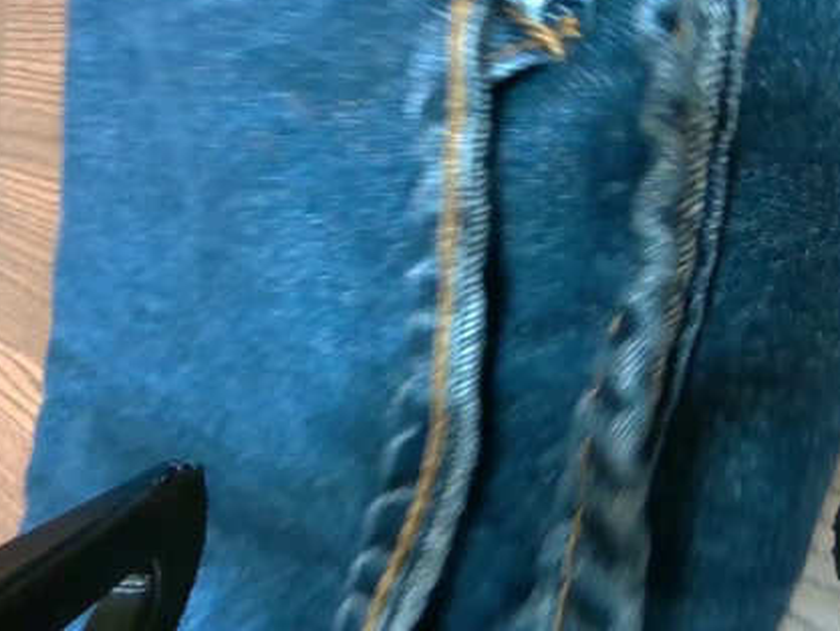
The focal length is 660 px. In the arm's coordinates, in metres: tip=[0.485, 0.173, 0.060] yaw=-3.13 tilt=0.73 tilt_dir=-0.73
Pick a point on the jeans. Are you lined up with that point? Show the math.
Jeans: pixel (500, 154)
Going straight down, the gripper lands at: (661, 428)
Error right in the image ≈ -0.043 m
Error up in the image ≈ 0.065 m
Image right, in the arm's axes = (cos(yaw), sin(yaw)) = (cos(-3.13), sin(-3.13)) = (-1.000, -0.012)
Image up, in the arm's axes = (-sin(yaw), cos(yaw)) = (0.012, -1.000)
Move = error right × image right + error up × image up = -0.043 × (-1.000, -0.012) + 0.065 × (0.012, -1.000) = (0.044, -0.064) m
New position = tip + move = (0.485, 0.173) + (0.044, -0.064) = (0.529, 0.109) m
Length of the move = √(0.044² + (-0.064)²) = 0.078 m
Lined up (within 0.02 m)? 0.078 ≥ 0.02, so no
